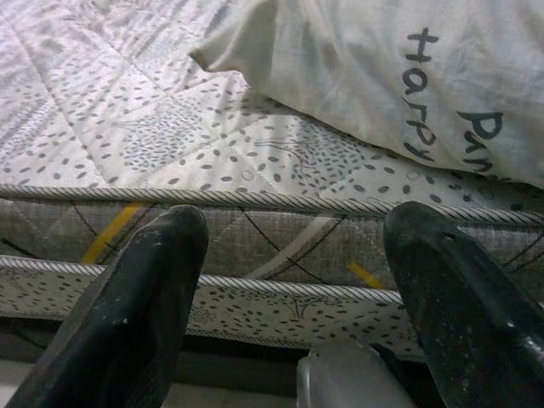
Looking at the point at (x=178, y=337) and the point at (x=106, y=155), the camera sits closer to the point at (x=178, y=337).
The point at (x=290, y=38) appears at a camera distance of 264mm.
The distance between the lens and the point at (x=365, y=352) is 270mm.
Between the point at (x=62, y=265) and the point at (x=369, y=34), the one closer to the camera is the point at (x=369, y=34).
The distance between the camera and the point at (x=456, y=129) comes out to 206mm.
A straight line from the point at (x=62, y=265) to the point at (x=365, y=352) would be 268mm long.
